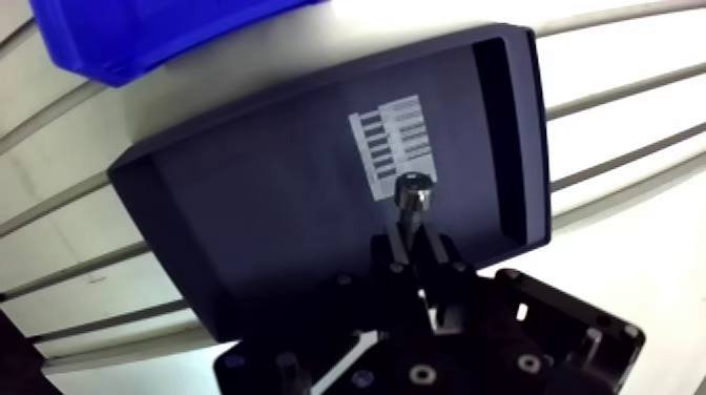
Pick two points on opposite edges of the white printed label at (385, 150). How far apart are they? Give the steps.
True size ≈ 3.6 cm
Edge pixels: (361, 158), (427, 138)
Size in pixels = √((427 - 361)² + (158 - 138)²) = 69 px
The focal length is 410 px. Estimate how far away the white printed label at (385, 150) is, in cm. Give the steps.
Depth = focal length · true size / size in pixels = 410 · 3.6 / 69 = 21.4 cm
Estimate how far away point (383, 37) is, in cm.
18.1
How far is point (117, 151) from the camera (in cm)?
19.7
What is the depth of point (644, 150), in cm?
22.6
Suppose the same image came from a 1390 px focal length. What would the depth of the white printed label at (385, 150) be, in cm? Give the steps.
Depth = focal length · true size / size in pixels = 1390 · 3.6 / 69 = 72.5 cm
